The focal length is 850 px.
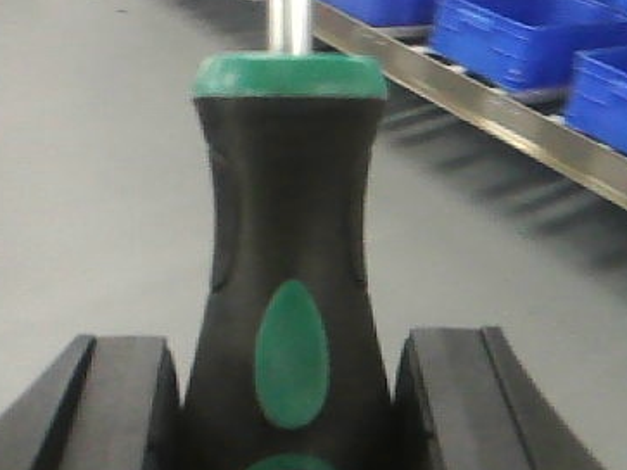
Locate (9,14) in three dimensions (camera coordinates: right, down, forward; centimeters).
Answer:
(-117.2, -84.9, 322.0)

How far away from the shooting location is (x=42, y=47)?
2.977 meters

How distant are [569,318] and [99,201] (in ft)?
3.844

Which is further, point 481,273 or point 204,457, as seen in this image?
point 481,273

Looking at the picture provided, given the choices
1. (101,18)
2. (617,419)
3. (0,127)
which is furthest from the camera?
(101,18)

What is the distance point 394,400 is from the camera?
11.5cm

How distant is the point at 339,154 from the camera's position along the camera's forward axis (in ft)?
0.369

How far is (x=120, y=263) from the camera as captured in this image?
6.464ft

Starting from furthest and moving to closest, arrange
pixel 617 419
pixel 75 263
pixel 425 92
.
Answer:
pixel 425 92 → pixel 75 263 → pixel 617 419

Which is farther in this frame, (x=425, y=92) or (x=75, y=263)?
(x=425, y=92)

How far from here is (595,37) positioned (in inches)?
81.02

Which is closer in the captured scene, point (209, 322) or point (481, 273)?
point (209, 322)

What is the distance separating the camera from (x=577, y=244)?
6.932 ft

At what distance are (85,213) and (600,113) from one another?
1.236 metres

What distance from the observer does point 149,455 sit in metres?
0.093

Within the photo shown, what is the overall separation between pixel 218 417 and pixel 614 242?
215.2cm

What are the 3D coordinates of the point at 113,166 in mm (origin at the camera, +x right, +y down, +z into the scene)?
(-551, -187, 2324)

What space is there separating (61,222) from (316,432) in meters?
2.090

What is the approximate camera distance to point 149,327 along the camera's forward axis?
1797 mm

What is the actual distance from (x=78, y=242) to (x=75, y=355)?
78.43 inches

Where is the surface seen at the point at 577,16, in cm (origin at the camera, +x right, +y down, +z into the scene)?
(71.5, -59.3, 230.7)

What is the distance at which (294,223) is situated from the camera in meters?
0.111

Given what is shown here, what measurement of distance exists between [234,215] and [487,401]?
0.128 ft
